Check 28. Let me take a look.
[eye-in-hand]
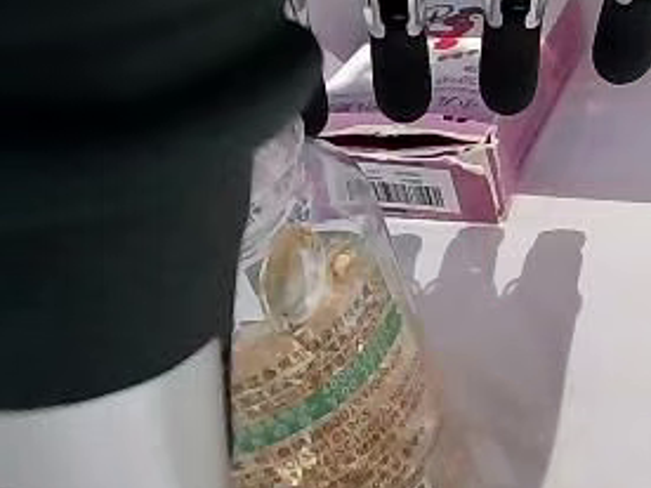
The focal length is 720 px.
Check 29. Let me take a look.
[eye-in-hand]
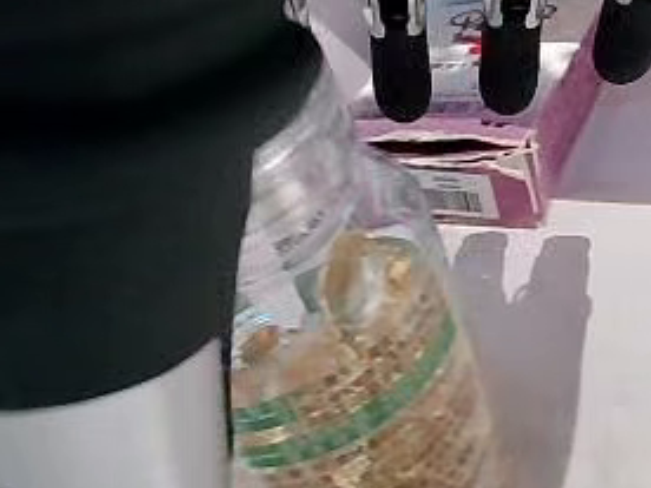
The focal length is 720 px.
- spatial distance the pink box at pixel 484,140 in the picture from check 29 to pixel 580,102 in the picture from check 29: 7.7 cm
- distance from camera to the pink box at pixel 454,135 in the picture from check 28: 21.2 cm
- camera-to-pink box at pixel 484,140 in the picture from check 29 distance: 20.5 cm
